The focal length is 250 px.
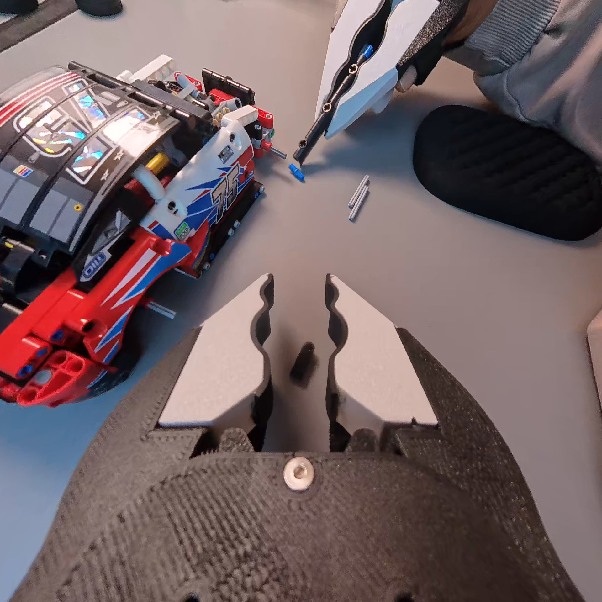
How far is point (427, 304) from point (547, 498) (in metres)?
0.132

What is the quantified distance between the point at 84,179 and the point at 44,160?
20mm

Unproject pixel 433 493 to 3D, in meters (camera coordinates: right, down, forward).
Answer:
(0.025, 0.036, 0.048)

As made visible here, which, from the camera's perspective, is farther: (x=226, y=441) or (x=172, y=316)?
(x=172, y=316)

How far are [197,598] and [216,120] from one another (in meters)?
0.227

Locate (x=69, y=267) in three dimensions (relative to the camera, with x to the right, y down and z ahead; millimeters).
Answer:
(-105, -15, 115)

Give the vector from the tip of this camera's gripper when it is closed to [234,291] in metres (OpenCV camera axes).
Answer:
(-0.045, 0.008, 0.020)

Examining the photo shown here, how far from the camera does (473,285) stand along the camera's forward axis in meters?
0.202

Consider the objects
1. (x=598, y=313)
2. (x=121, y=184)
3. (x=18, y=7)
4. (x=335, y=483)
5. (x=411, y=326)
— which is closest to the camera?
(x=335, y=483)

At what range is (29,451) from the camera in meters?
0.126

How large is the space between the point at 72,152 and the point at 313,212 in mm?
147

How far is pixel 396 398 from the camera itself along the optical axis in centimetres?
6.9

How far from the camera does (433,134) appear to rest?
241mm

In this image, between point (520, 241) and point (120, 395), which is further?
point (520, 241)

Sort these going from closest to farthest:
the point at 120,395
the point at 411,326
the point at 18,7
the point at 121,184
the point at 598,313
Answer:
the point at 121,184 → the point at 120,395 → the point at 411,326 → the point at 598,313 → the point at 18,7

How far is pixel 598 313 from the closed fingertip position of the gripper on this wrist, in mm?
252

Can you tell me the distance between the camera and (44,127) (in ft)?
0.373

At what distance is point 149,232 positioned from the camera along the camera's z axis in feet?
0.428

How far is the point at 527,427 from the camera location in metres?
0.166

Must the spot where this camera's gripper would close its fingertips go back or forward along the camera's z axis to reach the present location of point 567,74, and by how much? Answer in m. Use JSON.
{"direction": "forward", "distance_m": 0.072}

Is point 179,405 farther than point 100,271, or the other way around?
point 100,271

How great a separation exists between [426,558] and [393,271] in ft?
0.581

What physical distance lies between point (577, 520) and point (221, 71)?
1.475 ft

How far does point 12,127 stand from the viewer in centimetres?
11.2

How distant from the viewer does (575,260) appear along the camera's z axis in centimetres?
22.8

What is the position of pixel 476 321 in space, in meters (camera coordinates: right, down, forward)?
(0.133, 0.015, 0.191)

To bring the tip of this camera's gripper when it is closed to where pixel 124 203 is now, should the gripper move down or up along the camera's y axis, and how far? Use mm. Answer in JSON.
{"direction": "up", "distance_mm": 30}
